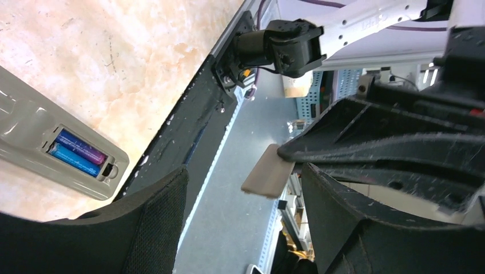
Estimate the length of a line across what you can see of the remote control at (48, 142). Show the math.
Physical span ≈ 4.7 cm
Edge pixels: (29, 170), (69, 113)
Span in the image = √((69 − 29)² + (170 − 113)²) = 70 px
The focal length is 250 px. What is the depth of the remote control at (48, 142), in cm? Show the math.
Depth = focal length × physical span / span in the image = 250 × 4.7 / 70 = 16.8 cm
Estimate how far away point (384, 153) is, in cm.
15.5
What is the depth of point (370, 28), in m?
0.401
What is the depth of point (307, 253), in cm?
102.0
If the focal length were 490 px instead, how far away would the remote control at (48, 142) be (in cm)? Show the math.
Depth = focal length × physical span / span in the image = 490 × 4.7 / 70 = 32.9 cm
